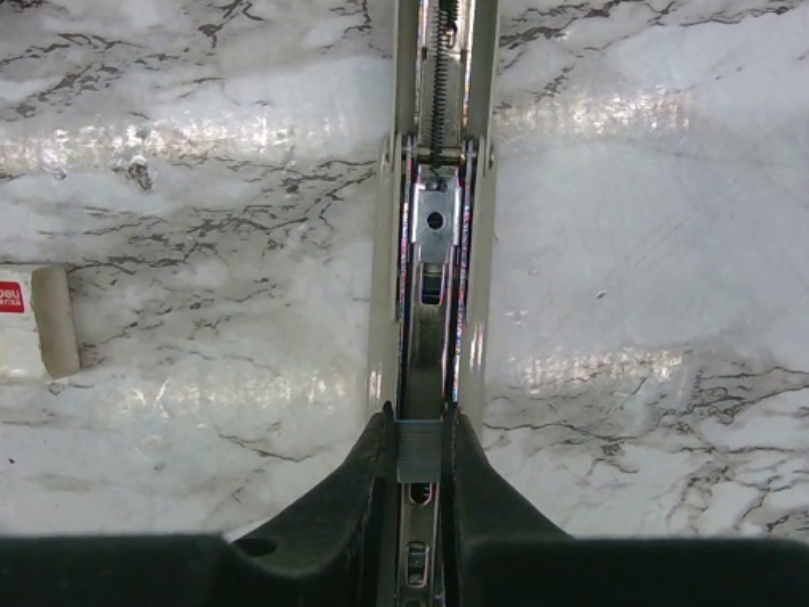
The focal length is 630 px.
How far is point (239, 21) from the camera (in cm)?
16.1
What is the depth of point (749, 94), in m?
0.17
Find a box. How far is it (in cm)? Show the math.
Pixel: (5, 325)
Edges: (7, 266), (7, 378)
Size in the image = 378 - 266 = 112 px
Physical size: about 3.1 cm
Distance from the camera = focal length * physical size / size in the image = 630 * 3.1 / 112 = 17.4 cm
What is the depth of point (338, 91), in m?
0.17
